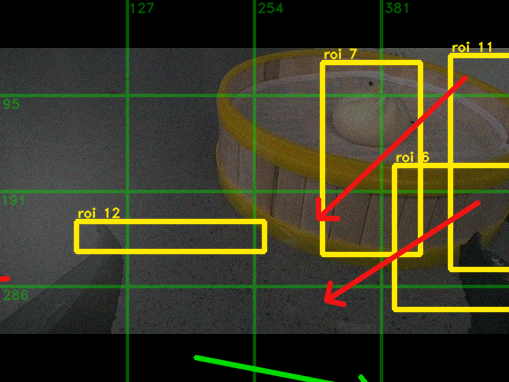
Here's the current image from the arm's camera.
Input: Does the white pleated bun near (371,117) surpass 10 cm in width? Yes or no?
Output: No
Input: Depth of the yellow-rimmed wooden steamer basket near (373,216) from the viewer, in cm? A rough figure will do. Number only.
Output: 22
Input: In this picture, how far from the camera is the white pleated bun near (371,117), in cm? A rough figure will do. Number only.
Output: 29
